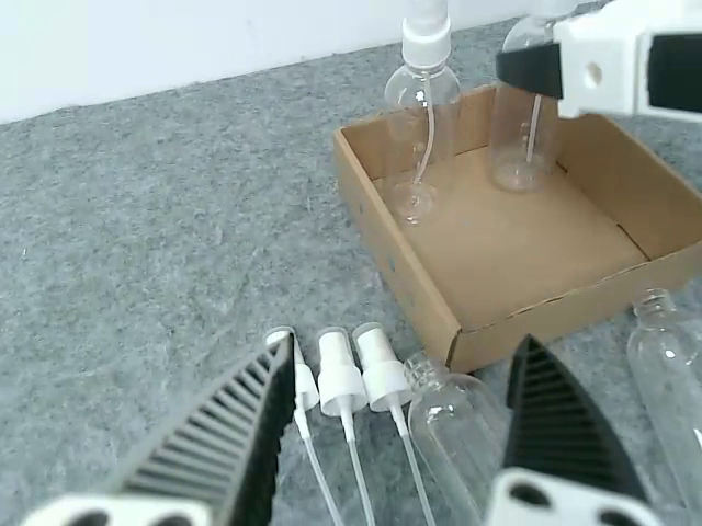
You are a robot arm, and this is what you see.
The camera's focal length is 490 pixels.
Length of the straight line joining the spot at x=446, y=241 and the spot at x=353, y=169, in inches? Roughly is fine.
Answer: 3
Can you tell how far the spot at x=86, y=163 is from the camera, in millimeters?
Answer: 402
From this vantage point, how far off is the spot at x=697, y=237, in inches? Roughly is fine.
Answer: 10
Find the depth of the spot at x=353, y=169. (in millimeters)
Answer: 289
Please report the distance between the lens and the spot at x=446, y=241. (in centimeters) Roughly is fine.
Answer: 33
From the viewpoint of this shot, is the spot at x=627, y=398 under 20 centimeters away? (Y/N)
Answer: N
